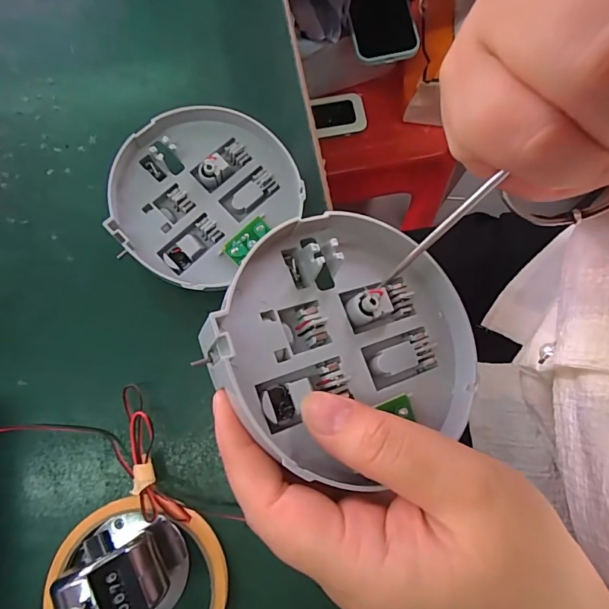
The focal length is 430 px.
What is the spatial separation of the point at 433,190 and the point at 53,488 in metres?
0.627

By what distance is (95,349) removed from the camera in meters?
0.253

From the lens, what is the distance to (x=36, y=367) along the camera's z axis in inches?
9.81

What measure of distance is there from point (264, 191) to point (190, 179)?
4.4 centimetres

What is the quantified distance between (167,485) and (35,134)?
0.235 m

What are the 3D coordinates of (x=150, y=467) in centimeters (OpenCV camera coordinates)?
(-8.1, 8.5, 22.6)

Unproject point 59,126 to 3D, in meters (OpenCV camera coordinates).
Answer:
(-0.160, -0.116, 0.283)

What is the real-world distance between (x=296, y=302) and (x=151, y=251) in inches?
4.52

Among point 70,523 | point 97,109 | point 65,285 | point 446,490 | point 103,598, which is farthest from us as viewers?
point 97,109

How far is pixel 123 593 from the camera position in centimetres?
18.6

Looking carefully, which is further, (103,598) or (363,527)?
(103,598)

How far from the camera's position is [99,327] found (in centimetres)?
25.6

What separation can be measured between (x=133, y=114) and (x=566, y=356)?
0.296 m

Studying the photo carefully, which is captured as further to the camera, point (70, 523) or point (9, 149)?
point (9, 149)

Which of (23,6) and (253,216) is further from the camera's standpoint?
(23,6)

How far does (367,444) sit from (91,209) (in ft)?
0.741

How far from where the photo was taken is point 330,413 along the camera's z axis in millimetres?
152

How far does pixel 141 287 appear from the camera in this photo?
26.0 cm

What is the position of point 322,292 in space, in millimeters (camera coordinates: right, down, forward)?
(7, -5, 177)

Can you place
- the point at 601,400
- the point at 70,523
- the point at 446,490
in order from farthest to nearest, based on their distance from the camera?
1. the point at 70,523
2. the point at 601,400
3. the point at 446,490

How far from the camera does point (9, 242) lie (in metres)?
0.264

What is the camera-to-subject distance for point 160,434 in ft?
0.800

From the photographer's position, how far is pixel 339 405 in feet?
0.502
